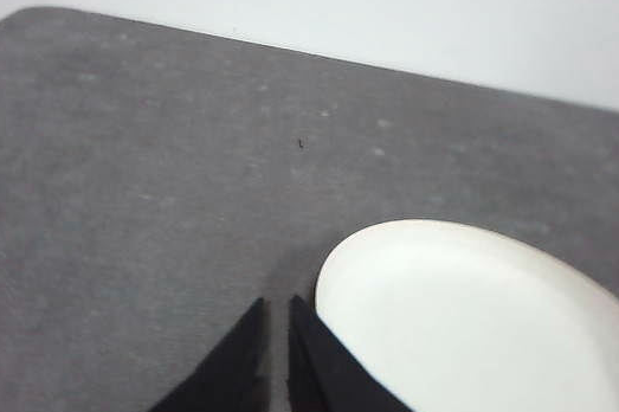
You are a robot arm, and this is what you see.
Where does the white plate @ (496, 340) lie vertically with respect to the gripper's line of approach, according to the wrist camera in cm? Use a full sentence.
The up/down offset of the white plate from the tool axis, in the end effector's frame, is 12.5 cm down.

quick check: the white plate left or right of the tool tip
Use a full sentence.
In the photo, the white plate is found to the right of the gripper.

